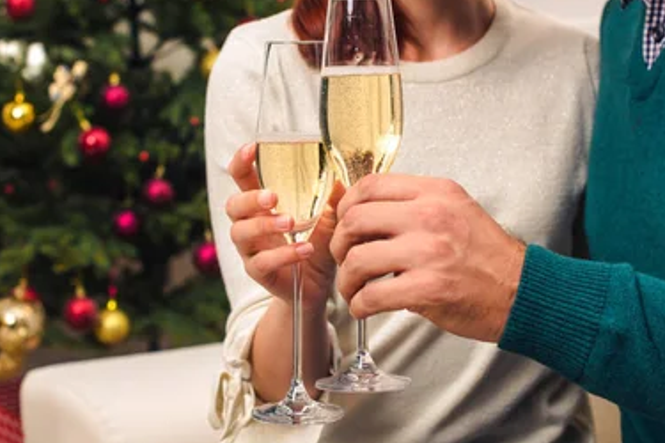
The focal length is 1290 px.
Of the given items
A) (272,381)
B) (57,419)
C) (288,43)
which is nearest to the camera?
(288,43)

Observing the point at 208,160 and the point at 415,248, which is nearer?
the point at 415,248

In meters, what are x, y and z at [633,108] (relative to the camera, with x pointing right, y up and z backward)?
(0.30, 0.11, -1.28)

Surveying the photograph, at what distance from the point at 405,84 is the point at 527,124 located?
0.15 metres

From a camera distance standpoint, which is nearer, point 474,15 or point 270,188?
point 270,188

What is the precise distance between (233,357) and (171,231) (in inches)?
57.9

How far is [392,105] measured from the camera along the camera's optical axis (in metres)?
1.02

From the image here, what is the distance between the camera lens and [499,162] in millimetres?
1480

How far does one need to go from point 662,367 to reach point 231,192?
63 centimetres

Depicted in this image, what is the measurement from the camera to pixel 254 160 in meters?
1.14

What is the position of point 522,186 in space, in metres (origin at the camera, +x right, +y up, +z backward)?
(0.21, 0.04, -1.47)

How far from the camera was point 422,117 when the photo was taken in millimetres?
1497

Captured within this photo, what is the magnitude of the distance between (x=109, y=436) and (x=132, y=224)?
0.97 m

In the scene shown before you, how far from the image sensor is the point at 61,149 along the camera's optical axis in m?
2.74

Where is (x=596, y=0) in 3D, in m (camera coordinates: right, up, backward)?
(0.51, 0.43, -2.53)

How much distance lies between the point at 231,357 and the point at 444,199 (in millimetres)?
472

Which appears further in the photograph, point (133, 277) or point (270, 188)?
point (133, 277)

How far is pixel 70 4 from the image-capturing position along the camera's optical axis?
2727 millimetres

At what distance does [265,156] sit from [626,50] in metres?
0.50

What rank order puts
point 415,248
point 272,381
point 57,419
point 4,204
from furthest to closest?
point 4,204
point 57,419
point 272,381
point 415,248

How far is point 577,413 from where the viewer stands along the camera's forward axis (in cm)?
153

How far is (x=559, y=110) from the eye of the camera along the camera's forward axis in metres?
1.51

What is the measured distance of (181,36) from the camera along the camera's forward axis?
113 inches
